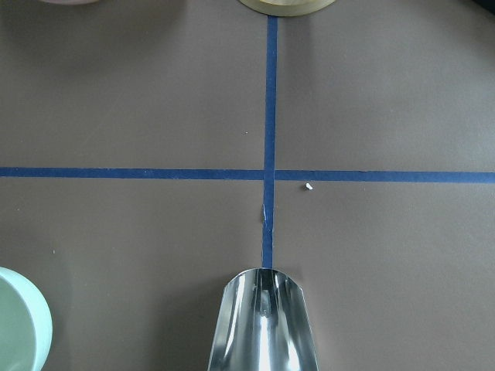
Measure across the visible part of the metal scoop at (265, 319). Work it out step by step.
Actual size: about 8.0 cm
Endpoints: (217, 319), (307, 319)
Size in the image = 307 - 217 = 90 px
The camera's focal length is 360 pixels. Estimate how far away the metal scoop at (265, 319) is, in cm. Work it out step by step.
Depth = focal length * actual size / size in the image = 360 * 8.0 / 90 = 32.0 cm
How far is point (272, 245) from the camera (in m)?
0.341
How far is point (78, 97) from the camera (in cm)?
36.6
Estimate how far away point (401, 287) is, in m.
0.329
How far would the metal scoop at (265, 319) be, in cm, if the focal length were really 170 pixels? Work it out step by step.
Depth = focal length * actual size / size in the image = 170 * 8.0 / 90 = 15.1 cm
